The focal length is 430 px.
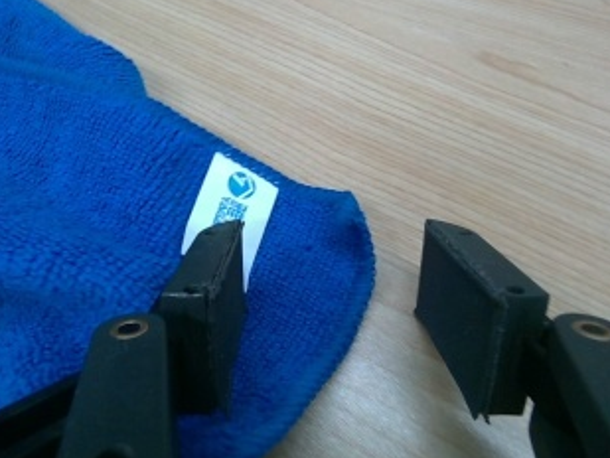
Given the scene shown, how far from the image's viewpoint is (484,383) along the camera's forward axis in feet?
0.23

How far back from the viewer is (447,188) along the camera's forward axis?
0.422 feet

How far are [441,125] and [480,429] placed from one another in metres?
0.09

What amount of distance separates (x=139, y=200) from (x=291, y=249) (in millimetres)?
41

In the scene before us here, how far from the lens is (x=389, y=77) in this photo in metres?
0.15

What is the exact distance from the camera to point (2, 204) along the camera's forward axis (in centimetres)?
10.5

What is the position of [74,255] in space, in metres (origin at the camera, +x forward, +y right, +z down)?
(0.094, -0.052, 0.006)

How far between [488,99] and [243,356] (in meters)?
0.12

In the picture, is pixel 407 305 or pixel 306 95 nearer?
pixel 407 305

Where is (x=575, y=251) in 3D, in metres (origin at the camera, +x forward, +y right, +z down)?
(0.117, 0.073, 0.006)

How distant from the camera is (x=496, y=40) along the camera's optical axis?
16.2cm

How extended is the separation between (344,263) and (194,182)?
44mm

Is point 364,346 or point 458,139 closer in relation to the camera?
point 364,346

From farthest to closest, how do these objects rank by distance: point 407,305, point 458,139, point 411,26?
point 411,26 > point 458,139 > point 407,305

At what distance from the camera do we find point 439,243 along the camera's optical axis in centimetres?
8.6

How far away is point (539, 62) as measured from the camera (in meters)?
0.15

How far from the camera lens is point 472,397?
0.244 feet

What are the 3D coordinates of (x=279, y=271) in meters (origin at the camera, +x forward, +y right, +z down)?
(0.099, -0.006, 0.010)

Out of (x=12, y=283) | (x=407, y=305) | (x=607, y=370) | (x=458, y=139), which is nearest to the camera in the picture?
(x=607, y=370)

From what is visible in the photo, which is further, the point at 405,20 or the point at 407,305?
the point at 405,20

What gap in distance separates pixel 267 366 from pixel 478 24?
153mm

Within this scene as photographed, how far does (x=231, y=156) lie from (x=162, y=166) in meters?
0.02

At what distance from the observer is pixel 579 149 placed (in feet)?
0.44
